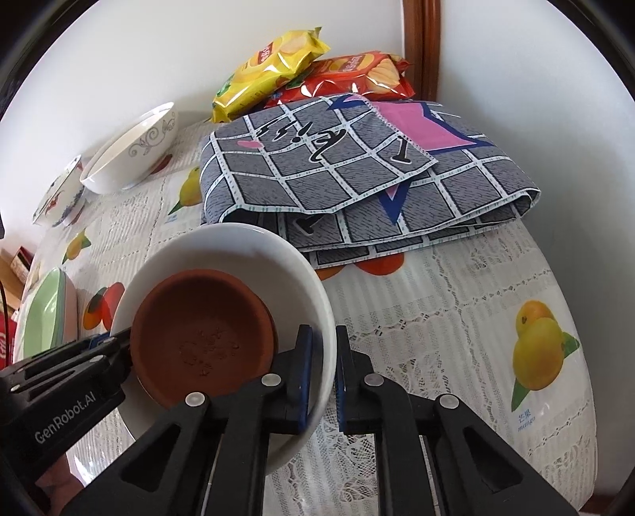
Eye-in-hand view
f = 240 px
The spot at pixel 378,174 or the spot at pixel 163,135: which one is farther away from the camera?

the spot at pixel 163,135

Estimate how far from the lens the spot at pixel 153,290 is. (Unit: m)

0.106 m

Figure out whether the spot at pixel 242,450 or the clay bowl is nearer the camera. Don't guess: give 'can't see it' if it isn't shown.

the spot at pixel 242,450

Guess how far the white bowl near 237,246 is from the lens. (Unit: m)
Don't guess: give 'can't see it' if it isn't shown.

0.120 m

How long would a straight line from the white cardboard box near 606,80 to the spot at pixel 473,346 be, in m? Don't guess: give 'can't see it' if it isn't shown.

can't see it

